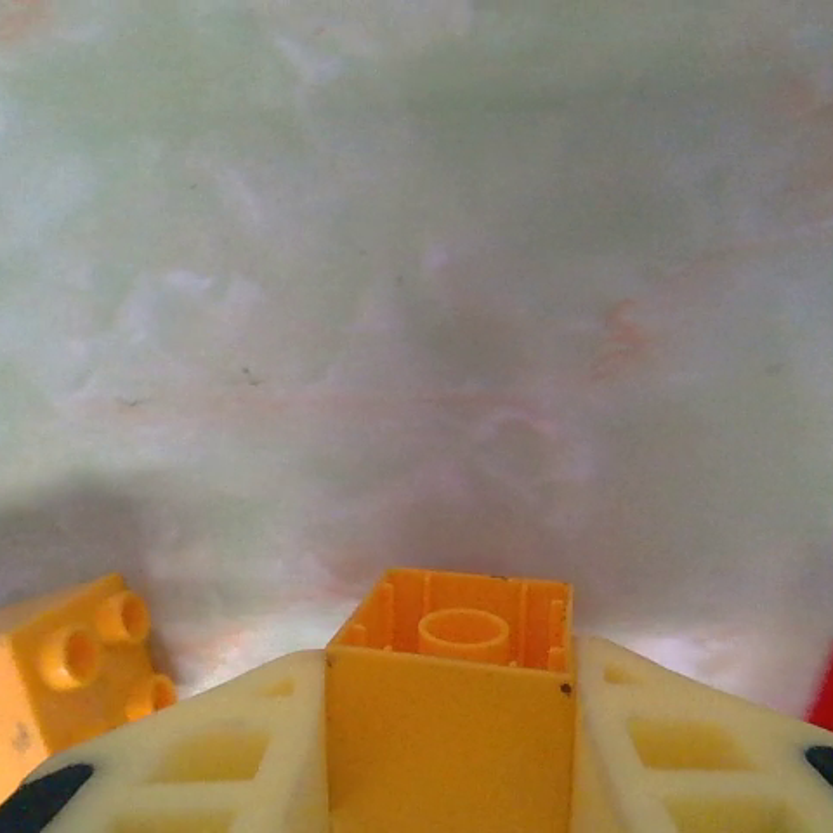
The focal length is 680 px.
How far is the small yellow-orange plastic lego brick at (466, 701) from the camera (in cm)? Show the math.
True size ≈ 2.9 cm
Edge pixels: (327, 701), (577, 701)
Apparent size = 577 - 327 = 250 px
Distance from the camera = focal length * true size / apparent size = 680 * 2.9 / 250 = 7.9 cm
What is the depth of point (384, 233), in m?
0.118
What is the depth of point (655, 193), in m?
0.115
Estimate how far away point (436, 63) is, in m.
0.115
